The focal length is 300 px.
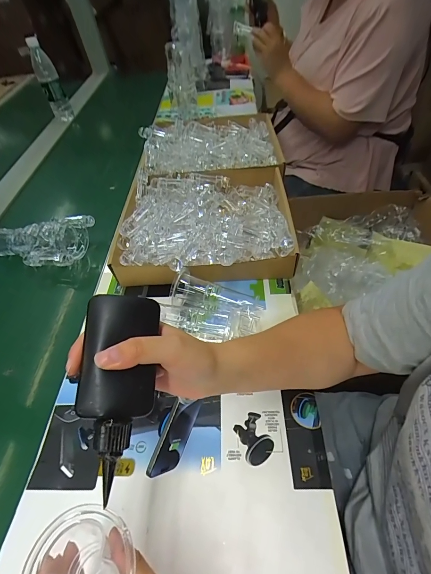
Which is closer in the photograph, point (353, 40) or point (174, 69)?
point (353, 40)

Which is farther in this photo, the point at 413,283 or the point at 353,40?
the point at 353,40

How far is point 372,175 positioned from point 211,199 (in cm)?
59.5

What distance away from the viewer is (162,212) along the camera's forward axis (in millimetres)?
527

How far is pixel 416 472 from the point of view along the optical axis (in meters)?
0.276

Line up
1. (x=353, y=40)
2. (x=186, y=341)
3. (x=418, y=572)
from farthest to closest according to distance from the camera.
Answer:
1. (x=353, y=40)
2. (x=418, y=572)
3. (x=186, y=341)

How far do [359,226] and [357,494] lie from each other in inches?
24.34

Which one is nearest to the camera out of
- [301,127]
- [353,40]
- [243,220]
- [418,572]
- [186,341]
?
[186,341]

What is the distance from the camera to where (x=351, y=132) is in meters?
0.773

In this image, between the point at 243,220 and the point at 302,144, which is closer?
the point at 243,220

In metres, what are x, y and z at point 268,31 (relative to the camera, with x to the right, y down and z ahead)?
(0.135, -0.649, 0.766)

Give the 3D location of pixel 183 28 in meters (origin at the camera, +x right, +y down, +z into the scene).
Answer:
(-0.112, -0.909, 1.060)

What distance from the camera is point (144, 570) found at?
8.41 inches

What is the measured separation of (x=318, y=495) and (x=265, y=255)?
317mm

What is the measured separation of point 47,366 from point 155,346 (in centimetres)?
49.8

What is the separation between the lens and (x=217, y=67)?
4.703 feet

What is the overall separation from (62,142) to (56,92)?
16.1 centimetres

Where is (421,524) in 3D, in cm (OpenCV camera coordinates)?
(18.0, 20.8, 26.3)

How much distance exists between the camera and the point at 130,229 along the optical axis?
1.760ft

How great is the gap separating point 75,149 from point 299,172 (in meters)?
0.849

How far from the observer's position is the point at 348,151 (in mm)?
847

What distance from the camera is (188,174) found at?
0.648m

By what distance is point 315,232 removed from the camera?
850 millimetres
